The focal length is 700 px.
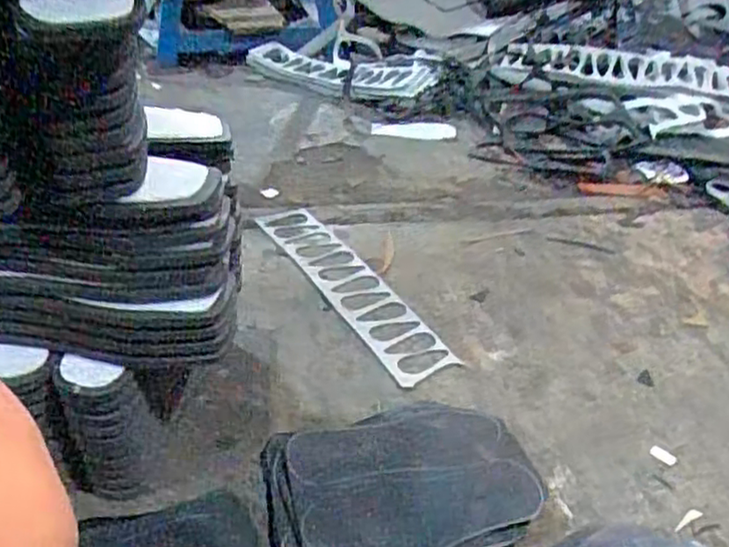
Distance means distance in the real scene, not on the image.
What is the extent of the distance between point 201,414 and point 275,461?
0.304 feet

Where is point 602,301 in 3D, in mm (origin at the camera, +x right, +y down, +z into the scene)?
(341, 40, 1009)

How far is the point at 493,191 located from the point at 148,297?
32.90 inches

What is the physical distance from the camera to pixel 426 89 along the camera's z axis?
1.627 m

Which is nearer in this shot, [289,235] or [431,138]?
[289,235]

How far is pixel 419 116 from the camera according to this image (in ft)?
5.153

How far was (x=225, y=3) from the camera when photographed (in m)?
1.989

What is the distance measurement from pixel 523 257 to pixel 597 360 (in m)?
0.246

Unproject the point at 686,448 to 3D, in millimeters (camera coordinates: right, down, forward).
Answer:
(363, 197, 795)

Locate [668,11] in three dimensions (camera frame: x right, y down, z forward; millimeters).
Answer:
(736, -633, 1720)

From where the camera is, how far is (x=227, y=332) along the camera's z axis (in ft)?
2.118

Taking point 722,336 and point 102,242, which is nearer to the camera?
point 102,242

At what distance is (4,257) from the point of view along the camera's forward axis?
0.581m

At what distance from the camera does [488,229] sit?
1182mm

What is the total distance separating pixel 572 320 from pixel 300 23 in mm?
1120

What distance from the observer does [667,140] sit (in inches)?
56.09

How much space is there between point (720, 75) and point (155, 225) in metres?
1.376

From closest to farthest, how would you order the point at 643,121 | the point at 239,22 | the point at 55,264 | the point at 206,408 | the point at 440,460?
the point at 55,264, the point at 206,408, the point at 440,460, the point at 643,121, the point at 239,22

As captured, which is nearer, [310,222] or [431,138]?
[310,222]

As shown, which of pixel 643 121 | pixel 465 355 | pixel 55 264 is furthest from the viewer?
pixel 643 121

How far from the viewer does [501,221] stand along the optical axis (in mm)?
1212

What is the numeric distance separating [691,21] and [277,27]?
1.020 meters

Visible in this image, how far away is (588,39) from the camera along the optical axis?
5.497 ft
